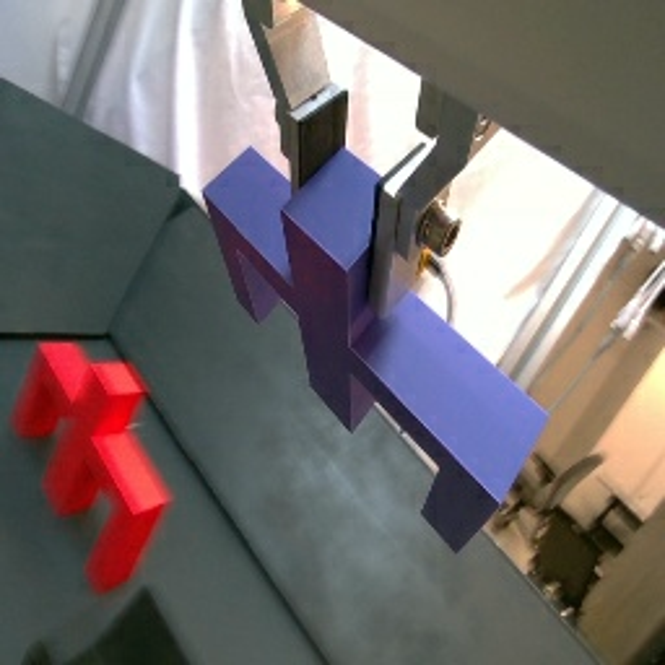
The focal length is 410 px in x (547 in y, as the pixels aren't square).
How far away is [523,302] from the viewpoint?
50.8 cm

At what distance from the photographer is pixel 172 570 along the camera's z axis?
14.40 inches

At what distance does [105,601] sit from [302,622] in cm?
19.0

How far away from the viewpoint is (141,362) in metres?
0.524

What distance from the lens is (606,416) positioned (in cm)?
340.5

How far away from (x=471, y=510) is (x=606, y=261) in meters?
0.458

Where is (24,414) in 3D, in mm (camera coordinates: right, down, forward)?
(-266, 53, 357)

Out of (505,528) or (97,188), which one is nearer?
(97,188)

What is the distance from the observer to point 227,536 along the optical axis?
43.8 centimetres

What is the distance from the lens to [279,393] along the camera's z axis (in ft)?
1.705

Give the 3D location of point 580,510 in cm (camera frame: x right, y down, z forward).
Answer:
(202.0, 103.8, 317.9)

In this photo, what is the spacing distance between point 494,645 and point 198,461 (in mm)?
354

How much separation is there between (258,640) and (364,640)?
11.0cm

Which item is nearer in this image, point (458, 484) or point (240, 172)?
point (458, 484)

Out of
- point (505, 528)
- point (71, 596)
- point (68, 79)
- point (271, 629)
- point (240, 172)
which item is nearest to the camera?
point (240, 172)

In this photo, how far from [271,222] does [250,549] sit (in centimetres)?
34.2

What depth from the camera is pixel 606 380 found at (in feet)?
11.606

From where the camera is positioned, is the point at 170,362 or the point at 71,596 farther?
the point at 170,362

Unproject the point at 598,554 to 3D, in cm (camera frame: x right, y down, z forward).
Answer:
(176.8, 106.2, 259.7)

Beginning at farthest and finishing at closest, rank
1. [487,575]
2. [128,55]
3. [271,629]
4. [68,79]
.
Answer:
[68,79] → [128,55] → [487,575] → [271,629]

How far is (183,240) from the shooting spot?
0.618 meters

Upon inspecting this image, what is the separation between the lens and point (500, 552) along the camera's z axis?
458 mm

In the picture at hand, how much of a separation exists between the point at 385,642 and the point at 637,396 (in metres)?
3.822
